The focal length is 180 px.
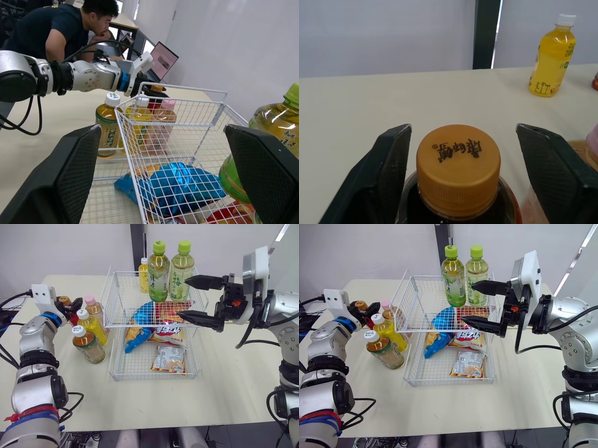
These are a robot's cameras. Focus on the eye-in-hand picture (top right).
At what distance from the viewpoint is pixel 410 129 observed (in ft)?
0.294

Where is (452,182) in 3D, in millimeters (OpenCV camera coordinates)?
(1, 23, 60)

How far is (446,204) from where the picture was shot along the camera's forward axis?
63mm

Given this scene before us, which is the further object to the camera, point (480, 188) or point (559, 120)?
point (559, 120)

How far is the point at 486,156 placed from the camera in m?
0.069

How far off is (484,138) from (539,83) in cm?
36.5

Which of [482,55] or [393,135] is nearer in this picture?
[393,135]

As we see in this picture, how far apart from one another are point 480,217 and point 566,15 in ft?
1.296

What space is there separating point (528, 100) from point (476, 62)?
12.76 inches

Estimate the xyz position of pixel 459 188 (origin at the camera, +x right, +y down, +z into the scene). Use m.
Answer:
(0.003, 0.025, 0.060)

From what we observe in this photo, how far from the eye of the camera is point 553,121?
32.3 centimetres

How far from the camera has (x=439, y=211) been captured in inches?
2.58

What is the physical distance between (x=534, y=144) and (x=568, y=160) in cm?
1.8

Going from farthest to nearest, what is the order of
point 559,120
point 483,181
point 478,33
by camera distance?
1. point 478,33
2. point 559,120
3. point 483,181

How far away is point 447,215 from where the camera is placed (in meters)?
0.065

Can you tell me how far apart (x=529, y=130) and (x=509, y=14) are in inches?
24.48

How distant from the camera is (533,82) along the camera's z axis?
402 mm

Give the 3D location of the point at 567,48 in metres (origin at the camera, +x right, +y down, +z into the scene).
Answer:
(0.221, -0.119, 0.338)

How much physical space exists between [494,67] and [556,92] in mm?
330

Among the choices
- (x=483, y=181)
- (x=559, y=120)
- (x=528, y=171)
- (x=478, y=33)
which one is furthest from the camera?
(x=478, y=33)

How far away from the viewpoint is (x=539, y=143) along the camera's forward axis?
0.076 meters

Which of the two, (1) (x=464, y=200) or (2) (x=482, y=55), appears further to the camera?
(2) (x=482, y=55)

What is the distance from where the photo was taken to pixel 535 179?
0.078m
